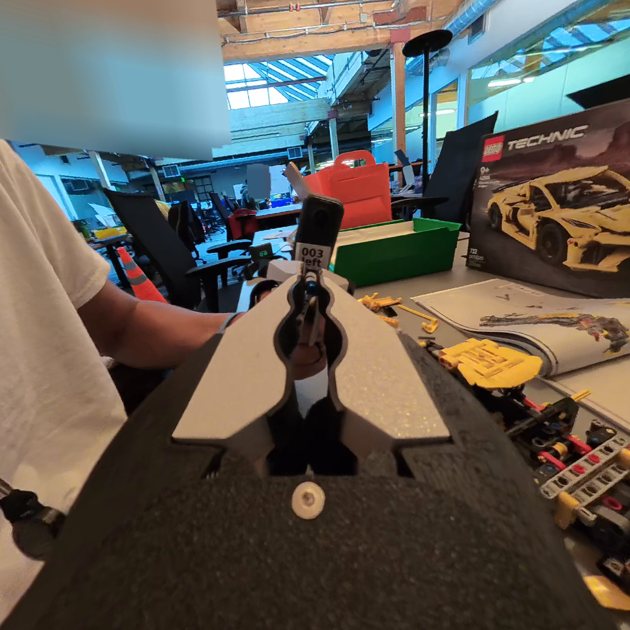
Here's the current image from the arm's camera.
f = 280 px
What's the camera depth reading for the spot at column 299, row 374?
[A] 200 cm [B] 27 cm [C] 102 cm [D] 52 cm
Answer: [B] 27 cm
What is the range offset of the spot at column 453, row 133 behind the spot at column 365, row 254?
[A] 85 cm [B] 41 cm [C] 20 cm [D] 10 cm
Answer: [A] 85 cm
Camera distance of the spot at column 30, row 521?
[A] 30 cm [B] 17 cm
Answer: [B] 17 cm
So is the spot at column 574, row 253 further from the camera than 100 cm, would you say?
[A] No [B] Yes
Answer: [A] No
Distance to the spot at column 461, row 250 exceeds distance to the spot at column 125, row 468 by how much?
[A] 72 cm [B] 34 cm
Answer: [A] 72 cm
Next, the distance between the spot at column 30, row 521 and the spot at column 461, row 250.
[A] 49 cm [B] 90 cm
Answer: [B] 90 cm
